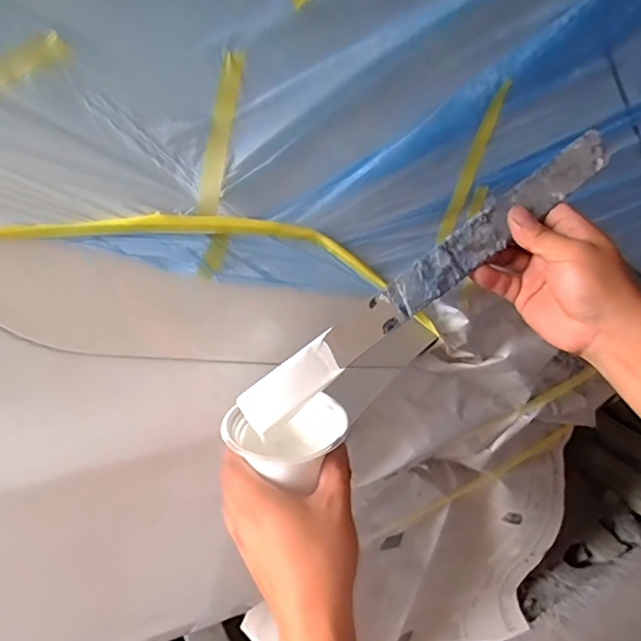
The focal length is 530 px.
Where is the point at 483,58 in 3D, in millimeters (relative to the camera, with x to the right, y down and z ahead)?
(132, -212, 427)

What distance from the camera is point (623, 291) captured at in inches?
14.15

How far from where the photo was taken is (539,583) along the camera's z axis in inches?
39.34

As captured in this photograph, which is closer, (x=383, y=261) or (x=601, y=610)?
(x=383, y=261)

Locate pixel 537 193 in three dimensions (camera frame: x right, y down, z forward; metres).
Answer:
(0.167, -0.097, 0.405)

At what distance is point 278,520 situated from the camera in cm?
34.0

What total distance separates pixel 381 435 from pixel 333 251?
270 millimetres

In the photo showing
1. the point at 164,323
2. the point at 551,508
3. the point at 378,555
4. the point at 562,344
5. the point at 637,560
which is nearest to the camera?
the point at 562,344

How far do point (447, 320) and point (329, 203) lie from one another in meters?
0.17

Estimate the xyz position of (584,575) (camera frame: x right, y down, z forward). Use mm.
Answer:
(515, 496, 1026)

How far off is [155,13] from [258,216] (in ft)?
0.47

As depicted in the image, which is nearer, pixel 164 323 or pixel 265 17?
pixel 265 17

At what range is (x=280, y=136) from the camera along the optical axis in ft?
1.25

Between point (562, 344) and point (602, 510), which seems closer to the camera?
point (562, 344)

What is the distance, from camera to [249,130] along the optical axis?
0.37m

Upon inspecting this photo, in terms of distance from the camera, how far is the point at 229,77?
35.8cm

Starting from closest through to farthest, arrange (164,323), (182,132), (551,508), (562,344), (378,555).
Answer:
1. (182,132)
2. (562,344)
3. (164,323)
4. (378,555)
5. (551,508)

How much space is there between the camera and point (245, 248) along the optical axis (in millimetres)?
395

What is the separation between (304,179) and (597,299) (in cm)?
22.4

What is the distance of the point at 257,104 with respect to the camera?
0.37 meters

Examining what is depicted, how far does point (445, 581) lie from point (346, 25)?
33.22 inches

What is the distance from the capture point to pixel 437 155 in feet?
1.45

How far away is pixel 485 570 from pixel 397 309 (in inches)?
26.92
